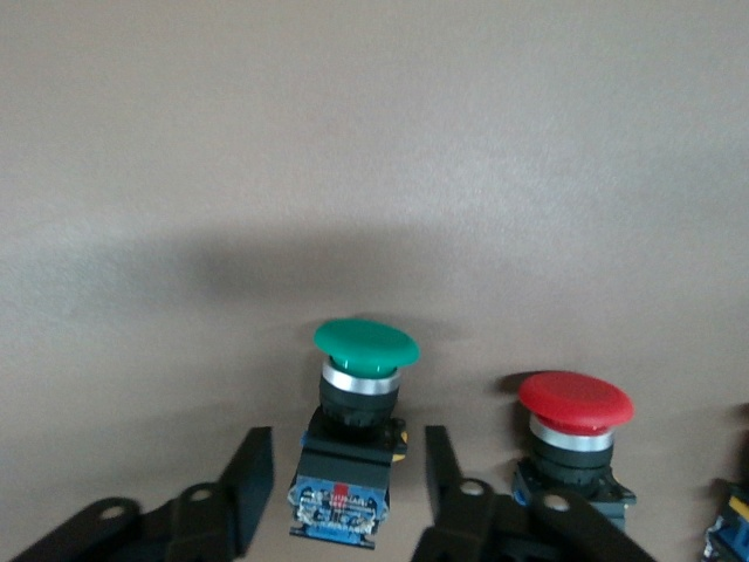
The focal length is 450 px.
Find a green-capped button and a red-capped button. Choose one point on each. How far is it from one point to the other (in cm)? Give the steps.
Green-capped button: at (364, 344), depth ≈ 15.4 cm
Red-capped button: at (575, 404), depth ≈ 15.4 cm
Difference across the image ≈ 7.5 cm
Depth difference = 15.4 − 15.4 = 0.0 cm
Distance = √(difference across the image² + depth difference²) = √(7.5² + 0.0²) = 7.5 cm
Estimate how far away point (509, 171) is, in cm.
17.1
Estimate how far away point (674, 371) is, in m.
0.178
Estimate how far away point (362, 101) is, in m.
0.169
